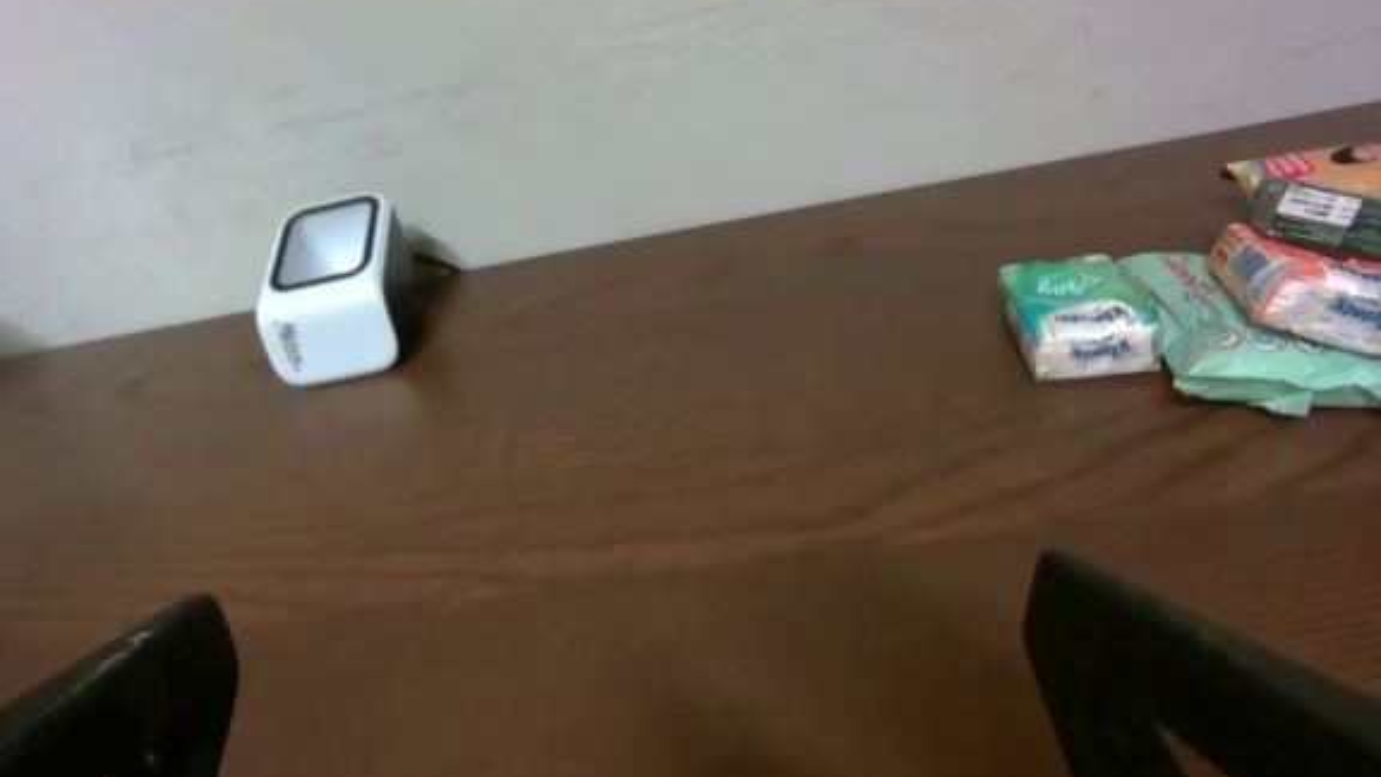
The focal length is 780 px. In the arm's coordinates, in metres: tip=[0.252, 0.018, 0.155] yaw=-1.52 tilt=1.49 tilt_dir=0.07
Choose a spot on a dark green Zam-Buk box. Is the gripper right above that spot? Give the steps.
Dark green Zam-Buk box: at (1324, 219)
Where the gripper would land: below the image
Offset right in the image ≈ 0.289 m
Offset up in the image ≈ 0.248 m
Image right, in the arm's axes = (cos(yaw), sin(yaw)) = (cos(-1.52), sin(-1.52)) = (0.051, -0.999)
Image up, in the arm's axes = (-sin(yaw), cos(yaw)) = (0.999, 0.051)
Move = offset right * image right + offset up * image up = 0.289 * (0.051, -0.999) + 0.248 * (0.999, 0.051) = (0.262, -0.276) m
New position = tip + move = (0.252, 0.018) + (0.262, -0.276) = (0.514, -0.258) m
Length of the move = sqrt(0.262^2 + (-0.276)^2) = 0.381 m
Lined up (within 0.02 m)? 0.381 >= 0.02, so no
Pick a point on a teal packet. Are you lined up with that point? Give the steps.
Teal packet: at (1233, 363)
Where the gripper would land: below the image
Offset right in the image ≈ 0.237 m
Offset up in the image ≈ 0.213 m
Image right, in the arm's axes = (cos(yaw), sin(yaw)) = (cos(-1.52), sin(-1.52)) = (0.051, -0.999)
Image up, in the arm's axes = (-sin(yaw), cos(yaw)) = (0.999, 0.051)
Move = offset right * image right + offset up * image up = 0.237 * (0.051, -0.999) + 0.213 * (0.999, 0.051) = (0.225, -0.226) m
New position = tip + move = (0.252, 0.018) + (0.225, -0.226) = (0.477, -0.208) m
Length of the move = sqrt(0.225^2 + (-0.226)^2) = 0.319 m
Lined up (within 0.02 m)? 0.319 >= 0.02, so no
